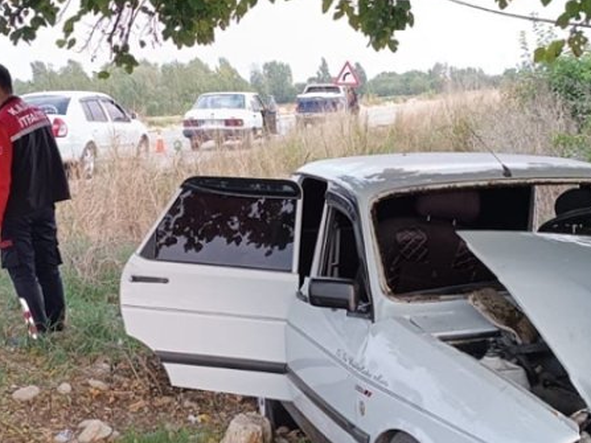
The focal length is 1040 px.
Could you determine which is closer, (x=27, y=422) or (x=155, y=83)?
(x=27, y=422)

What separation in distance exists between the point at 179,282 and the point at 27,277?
6.01 feet

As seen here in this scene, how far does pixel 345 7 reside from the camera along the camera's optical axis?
18.5 feet

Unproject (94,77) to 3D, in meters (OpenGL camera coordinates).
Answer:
(-0.96, 0.69, -4.92)

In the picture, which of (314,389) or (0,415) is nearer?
(314,389)

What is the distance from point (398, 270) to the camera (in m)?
4.50

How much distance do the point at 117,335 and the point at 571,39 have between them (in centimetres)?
331

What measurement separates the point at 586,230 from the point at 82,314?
3587 millimetres

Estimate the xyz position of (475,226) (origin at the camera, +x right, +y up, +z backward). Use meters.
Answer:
(0.83, -0.02, -4.94)

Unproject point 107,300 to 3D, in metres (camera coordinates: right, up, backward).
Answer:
(-1.41, -0.59, -7.76)

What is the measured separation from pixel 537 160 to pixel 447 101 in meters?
10.0

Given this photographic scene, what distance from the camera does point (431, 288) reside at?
447 cm

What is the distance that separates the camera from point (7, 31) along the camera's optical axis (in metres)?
5.10

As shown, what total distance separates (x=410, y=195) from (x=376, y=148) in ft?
26.2

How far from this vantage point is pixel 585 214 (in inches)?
189

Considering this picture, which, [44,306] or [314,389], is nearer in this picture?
[314,389]

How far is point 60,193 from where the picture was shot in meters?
6.53

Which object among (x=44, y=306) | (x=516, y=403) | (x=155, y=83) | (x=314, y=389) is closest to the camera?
(x=516, y=403)

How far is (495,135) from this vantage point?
1221 cm

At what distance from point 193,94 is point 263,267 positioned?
28.9m

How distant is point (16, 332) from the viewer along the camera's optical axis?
22.3 feet

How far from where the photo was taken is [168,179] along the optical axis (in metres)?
10.5

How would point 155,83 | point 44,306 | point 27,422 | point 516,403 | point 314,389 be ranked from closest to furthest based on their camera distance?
point 516,403 → point 314,389 → point 27,422 → point 44,306 → point 155,83
